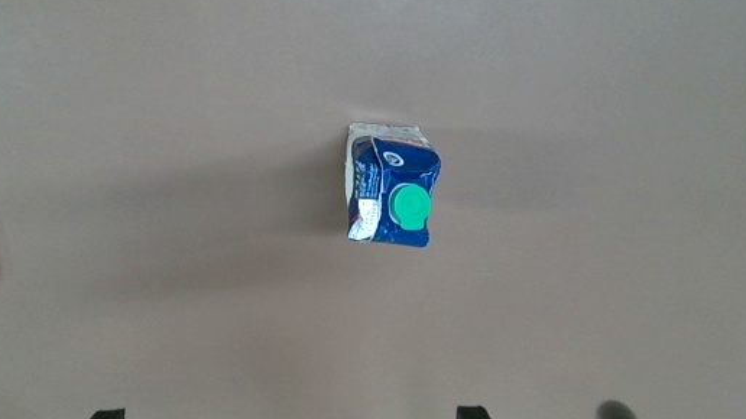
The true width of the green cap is three centimetres.
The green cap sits forty-three centimetres from the camera.
